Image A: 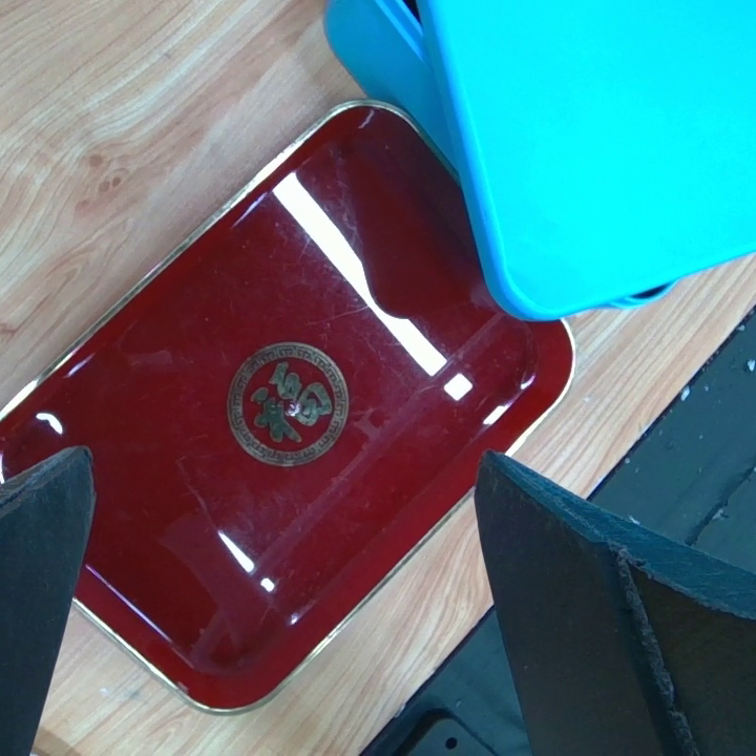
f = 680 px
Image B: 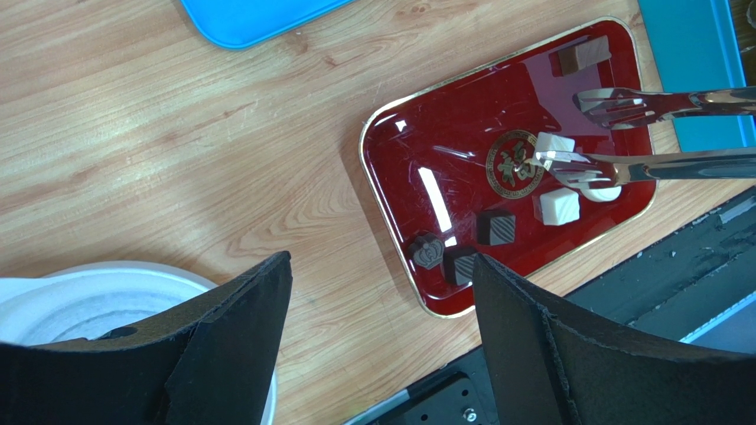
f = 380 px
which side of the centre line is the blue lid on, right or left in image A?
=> Right
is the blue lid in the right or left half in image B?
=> Left
